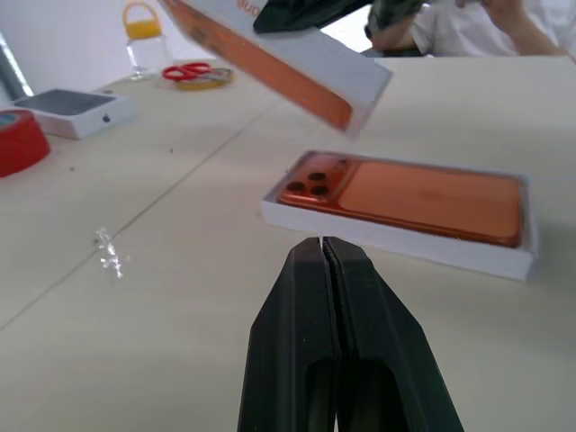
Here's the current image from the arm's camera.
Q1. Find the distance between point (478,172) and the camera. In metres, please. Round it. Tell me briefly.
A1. About 0.26 metres.

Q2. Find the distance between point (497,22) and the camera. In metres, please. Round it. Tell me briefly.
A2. I'd say 0.81 metres.

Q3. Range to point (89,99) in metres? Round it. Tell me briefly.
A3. Maybe 0.51 metres.

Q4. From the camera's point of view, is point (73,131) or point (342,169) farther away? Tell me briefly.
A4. It would be point (73,131).

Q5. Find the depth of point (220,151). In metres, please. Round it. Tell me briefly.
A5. Depth: 0.38 metres.

